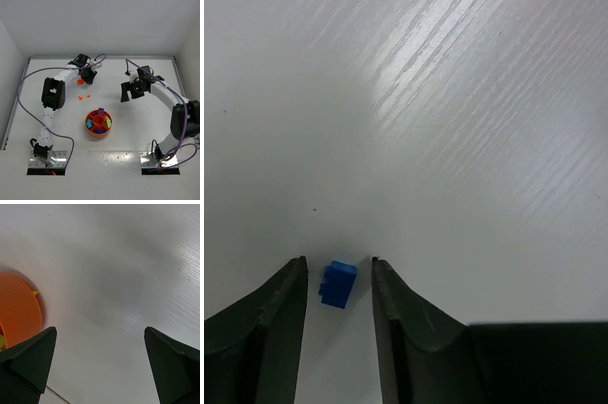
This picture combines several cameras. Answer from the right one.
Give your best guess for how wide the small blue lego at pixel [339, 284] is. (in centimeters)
Roughly 1.3 centimeters
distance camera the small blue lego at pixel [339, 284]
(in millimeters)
Roughly 147 millimeters
